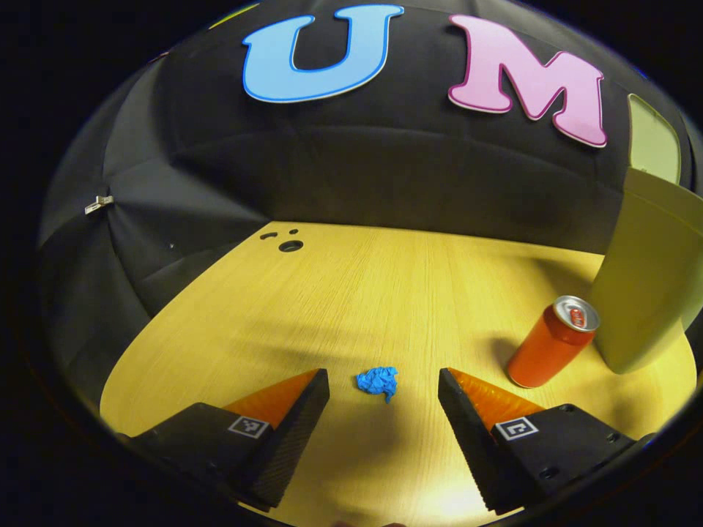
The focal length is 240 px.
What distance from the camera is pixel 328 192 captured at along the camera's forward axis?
1.653 feet

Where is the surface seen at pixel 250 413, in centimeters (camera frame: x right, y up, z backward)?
(-5.3, -8.2, -8.5)

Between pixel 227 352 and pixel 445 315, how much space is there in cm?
30.5

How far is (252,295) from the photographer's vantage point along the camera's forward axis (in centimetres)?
35.9

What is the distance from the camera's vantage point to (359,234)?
1.805 ft

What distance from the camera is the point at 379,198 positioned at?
0.49m

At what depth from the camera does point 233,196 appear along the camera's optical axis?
54.6 cm

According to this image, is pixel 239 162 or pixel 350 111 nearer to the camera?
pixel 350 111

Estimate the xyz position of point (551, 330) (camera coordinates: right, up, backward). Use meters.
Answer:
(0.177, -0.068, -0.146)

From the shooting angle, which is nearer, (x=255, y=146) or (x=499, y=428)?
(x=499, y=428)

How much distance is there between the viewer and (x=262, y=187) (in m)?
0.52

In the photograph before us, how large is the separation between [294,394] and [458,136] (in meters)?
0.47

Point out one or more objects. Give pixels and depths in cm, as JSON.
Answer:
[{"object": "wooden desktop", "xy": [352, 292], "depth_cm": 36.1}]

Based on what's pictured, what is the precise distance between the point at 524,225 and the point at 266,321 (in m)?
0.56

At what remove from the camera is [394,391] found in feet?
0.67

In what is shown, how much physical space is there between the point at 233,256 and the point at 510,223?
630mm

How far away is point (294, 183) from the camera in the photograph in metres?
0.50
